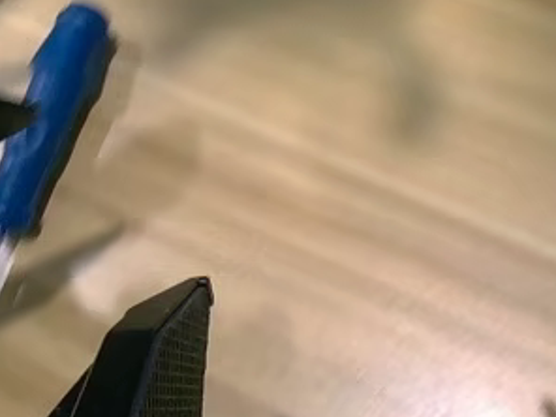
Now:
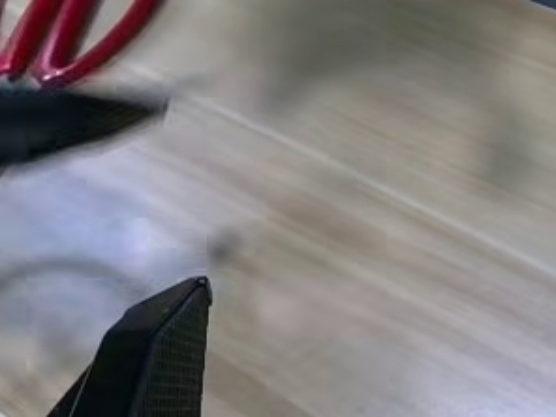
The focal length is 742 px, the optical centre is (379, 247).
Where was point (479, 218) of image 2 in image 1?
[399, 169]
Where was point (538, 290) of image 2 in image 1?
[463, 240]
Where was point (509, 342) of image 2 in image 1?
[438, 296]
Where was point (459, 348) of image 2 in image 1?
[385, 305]
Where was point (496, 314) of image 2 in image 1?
[422, 267]
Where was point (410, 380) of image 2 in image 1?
[336, 341]
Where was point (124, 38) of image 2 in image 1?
out of view
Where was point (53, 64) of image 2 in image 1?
out of view
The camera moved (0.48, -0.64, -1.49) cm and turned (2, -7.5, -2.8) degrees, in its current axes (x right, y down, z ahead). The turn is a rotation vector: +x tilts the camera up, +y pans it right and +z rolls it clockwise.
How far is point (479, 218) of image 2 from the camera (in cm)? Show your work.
Same point in image 1: (399, 169)
Lens distortion: small
Without the rotation = (399, 169) rotated by (-2, 7.5, 2.8) degrees = (500, 198)
Disparity in x = 500 - 479 = 21 px
Pixels from centre = 500 - 379 = 121 px
Depth = (focal length · move right - pixels from centre · move ahead) / disparity = (742 · 0.48 - 121 · (-1.49)) / 21 = (356.16 - (-180.29)) / 21 = 536.45 / 21 = 25.5 cm
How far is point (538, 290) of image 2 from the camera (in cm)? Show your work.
Same point in image 1: (463, 240)
Lens distortion: small
Without the rotation = (463, 240) rotated by (-2, 7.5, 2.8) degrees = (563, 273)
Disparity in x = 563 - 538 = 25 px
Pixels from centre = 563 - 379 = 184 px
Depth = (focal length · move right - pixels from centre · move ahead) / disparity = (742 · 0.48 - 184 · (-1.49)) / 25 = (356.16 - (-274.16)) / 25 = 630.32 / 25 = 25.2 cm
